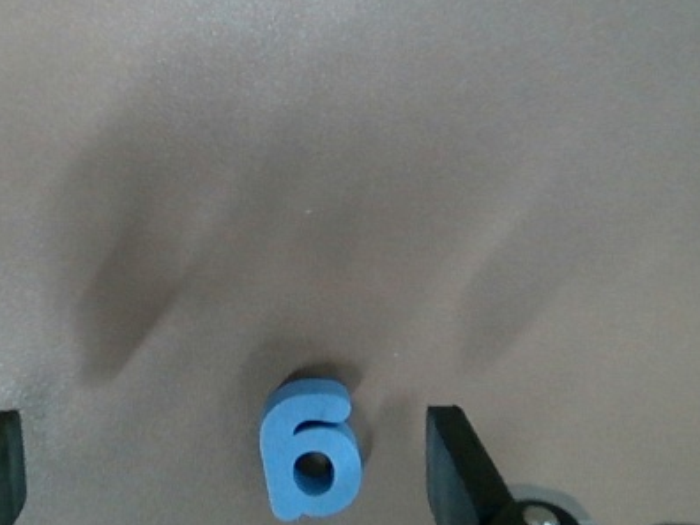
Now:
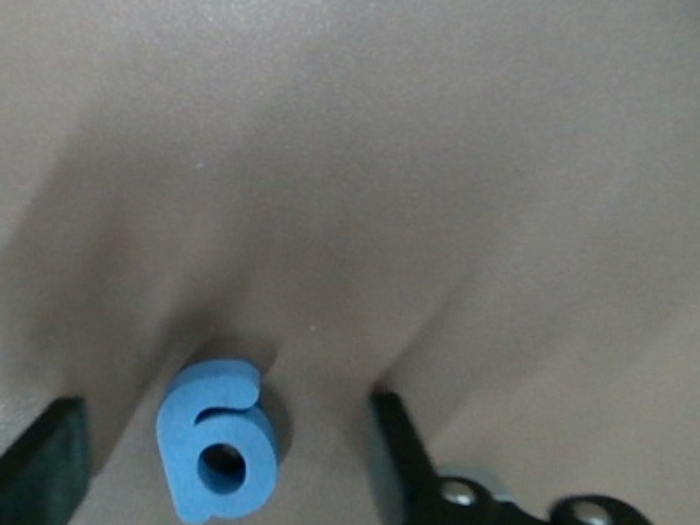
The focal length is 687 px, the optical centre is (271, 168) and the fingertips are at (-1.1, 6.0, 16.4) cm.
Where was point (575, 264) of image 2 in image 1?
[627, 307]
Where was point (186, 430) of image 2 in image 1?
[285, 439]
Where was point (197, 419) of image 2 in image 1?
[295, 430]
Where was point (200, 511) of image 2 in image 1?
[292, 509]
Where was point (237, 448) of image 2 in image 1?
[328, 456]
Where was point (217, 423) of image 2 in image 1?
[312, 434]
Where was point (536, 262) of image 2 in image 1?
[593, 303]
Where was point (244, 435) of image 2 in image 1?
[335, 445]
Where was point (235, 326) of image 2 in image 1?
[327, 349]
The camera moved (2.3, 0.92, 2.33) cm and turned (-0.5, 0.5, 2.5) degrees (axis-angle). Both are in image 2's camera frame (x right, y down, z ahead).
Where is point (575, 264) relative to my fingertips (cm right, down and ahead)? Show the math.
In image 1: (627, 307)
Lens distortion: small
With the camera's turn undone = (627, 307) rotated by (0.5, -0.5, -2.5) degrees = (624, 285)
Shift in x = 624 - 575 = 49 px
Pixels from centre = 624 - 271 = 353 px
Depth = (focal length * move right - pixels from centre * move ahead) / shift = (687 * 2.3 - 353 * 2.33) / 49 = (1580.1 - 822.49) / 49 = 757.61 / 49 = 15.5 cm
Right of the camera = (x - centre x) * depth / focal length = (575 - 271) * 15.5 / 687 = 6.9 cm
Down from the camera = (y - centre y) * depth / focal length = (264 - 168) * 15.5 / 687 = 2.2 cm
Offset = (right, down, depth) - fingertips = (6.9, 2.2, 15.5) - (-1.1, 6.0, 16.4) = (8.0, -3.8, -0.9) cm
Between the fingers? no
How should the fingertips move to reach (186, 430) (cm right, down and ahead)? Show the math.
In image 1: (285, 439)
Lens distortion: small
With the camera's turn undone = (285, 439) rotated by (0.5, -0.5, -2.5) degrees = (291, 431)
Shift in x = 291 - 186 = 105 px
Pixels from centre = 291 - 271 = 20 px
Depth = (focal length * move right - pixels from centre * move ahead) / shift = (687 * 2.3 - 20 * 2.33) / 105 = (1580.1 - 46.6) / 105 = 1533.5 / 105 = 14.6 cm
Right of the camera = (x - centre x) * depth / focal length = (186 - 271) * 14.6 / 687 = -1.8 cm
Down from the camera = (y - centre y) * depth / focal length = (430 - 168) * 14.6 / 687 = 5.6 cm
Offset = (right, down, depth) - fingertips = (-1.8, 5.6, 14.6) - (-1.1, 6.0, 16.4) = (-0.7, -0.4, -1.8) cm
Between the fingers? yes
